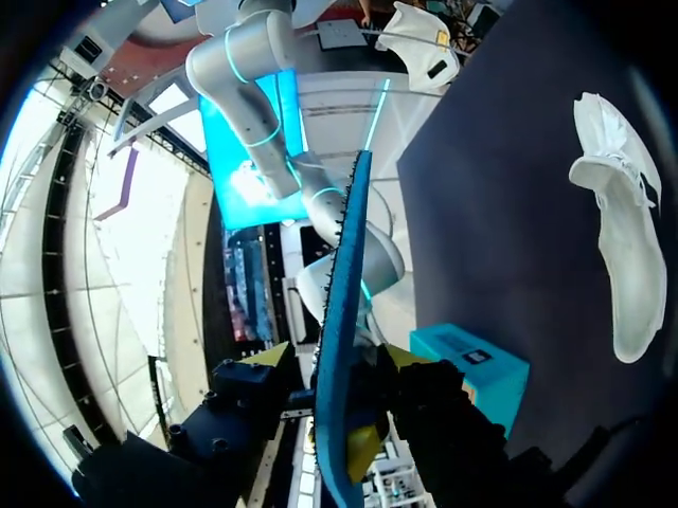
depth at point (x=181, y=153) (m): 3.90
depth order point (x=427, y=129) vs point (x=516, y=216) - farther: point (x=427, y=129)
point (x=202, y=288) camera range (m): 5.04
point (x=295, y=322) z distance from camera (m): 7.25
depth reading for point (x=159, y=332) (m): 3.69
